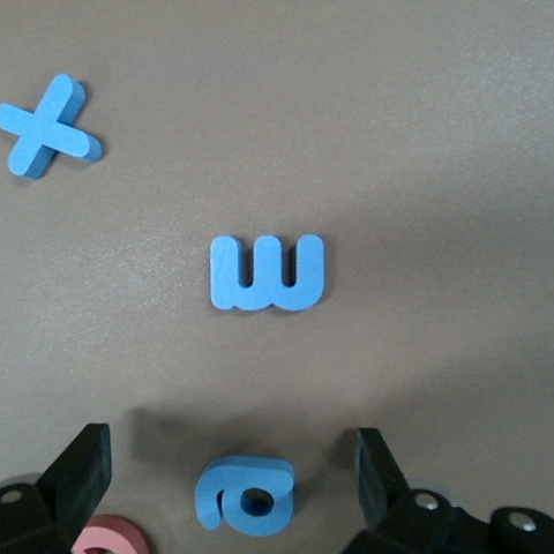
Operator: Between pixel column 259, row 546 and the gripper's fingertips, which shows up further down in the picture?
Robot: pixel column 259, row 546
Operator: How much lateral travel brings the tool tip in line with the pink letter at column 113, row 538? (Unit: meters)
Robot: 0.041 m to the left
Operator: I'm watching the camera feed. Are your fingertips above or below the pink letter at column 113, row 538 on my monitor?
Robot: above
